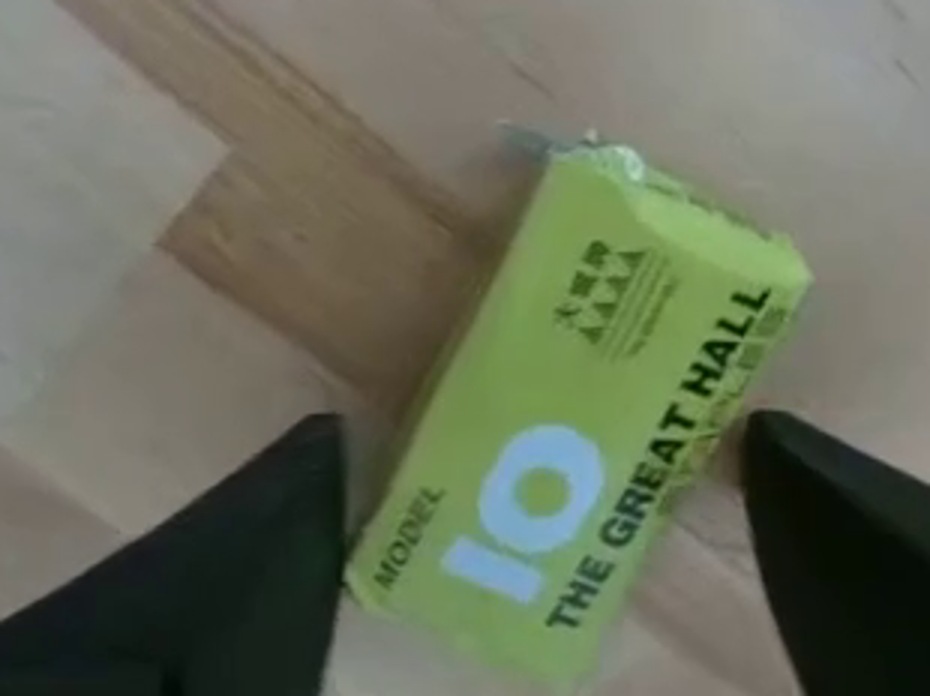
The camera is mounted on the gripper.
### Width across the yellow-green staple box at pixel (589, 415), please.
about 1.0 in

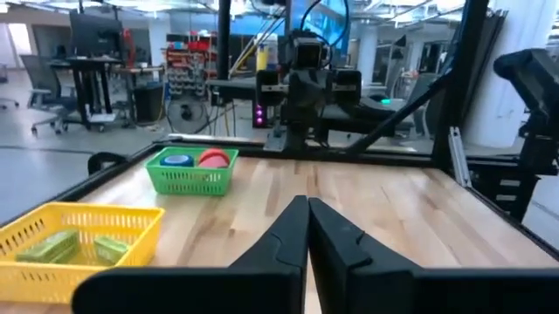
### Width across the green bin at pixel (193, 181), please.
about 5.7 in

